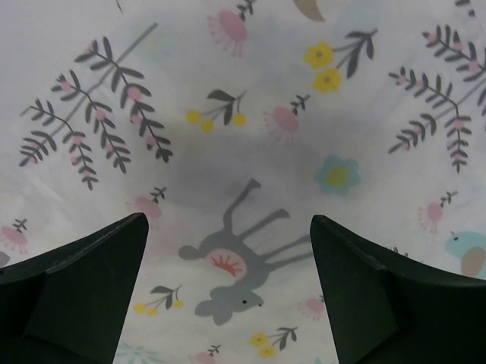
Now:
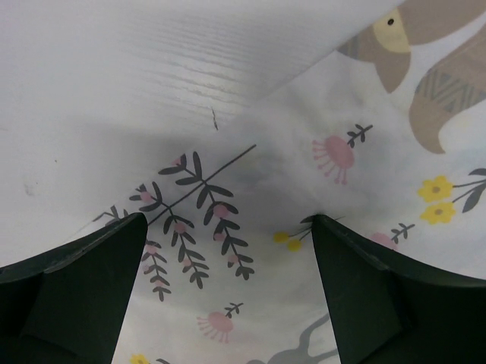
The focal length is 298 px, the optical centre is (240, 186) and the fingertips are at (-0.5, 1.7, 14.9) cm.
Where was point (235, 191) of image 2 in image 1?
[144, 72]
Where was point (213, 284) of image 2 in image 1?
[136, 168]
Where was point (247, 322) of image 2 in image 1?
[173, 207]
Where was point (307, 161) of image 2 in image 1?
[205, 37]
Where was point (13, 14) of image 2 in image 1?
out of view
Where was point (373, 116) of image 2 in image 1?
out of view
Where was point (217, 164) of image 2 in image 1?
[125, 46]
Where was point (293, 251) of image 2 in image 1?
[207, 132]
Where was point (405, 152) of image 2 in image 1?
[290, 21]
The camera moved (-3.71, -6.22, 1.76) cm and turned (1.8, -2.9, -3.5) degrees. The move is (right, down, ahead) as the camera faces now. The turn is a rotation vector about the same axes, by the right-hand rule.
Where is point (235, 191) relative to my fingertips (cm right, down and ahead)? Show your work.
Same point in image 1: (144, 72)
Lens distortion: small
Corrected for the turn = (144, 72) rotated by (-1.8, 2.9, 3.5) degrees = (168, 79)
Shift in y = 79 - 191 = -112 px
Pixels from centre = 79 - 186 = -107 px
Depth = (focal length × move down - pixels from centre × move ahead) / shift = (298 × (-6.22) - (-107) × 1.76) / (-112) = (-1853.56 - (-188.32)) / (-112) = -1665.24 / (-112) = 14.9 cm
Right of the camera = (x - centre x) × depth / focal length = (235 - 240) × 14.9 / 298 = -0.2 cm
Down from the camera = (y - centre y) × depth / focal length = (191 - 186) × 14.9 / 298 = 0.2 cm
Offset = (right, down, depth) - fingertips = (-0.2, 0.2, 14.9) - (-0.5, 1.7, 14.9) = (0.3, -1.5, 0.0) cm
Is that point where the fingertips would close? maybe
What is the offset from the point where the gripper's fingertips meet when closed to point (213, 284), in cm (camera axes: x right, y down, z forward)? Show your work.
Same point in image 1: (136, 168)
Lens distortion: small
Corrected for the turn = (136, 168) rotated by (-1.8, 2.9, 3.5) degrees = (154, 172)
Shift in y = 172 - 284 = -112 px
Pixels from centre = 172 - 186 = -14 px
Depth = (focal length × move down - pixels from centre × move ahead) / shift = (298 × (-6.22) - (-14) × 1.76) / (-112) = (-1853.56 - (-24.64)) / (-112) = -1828.92 / (-112) = 16.3 cm
Right of the camera = (x - centre x) × depth / focal length = (213 - 240) × 16.3 / 298 = -1.5 cm
Down from the camera = (y - centre y) × depth / focal length = (284 - 186) × 16.3 / 298 = 5.4 cm
Offset = (right, down, depth) - fingertips = (-1.5, 5.4, 16.3) - (-0.5, 1.7, 14.9) = (-1.0, 3.7, 1.4) cm
Is that point where the fingertips would close? no
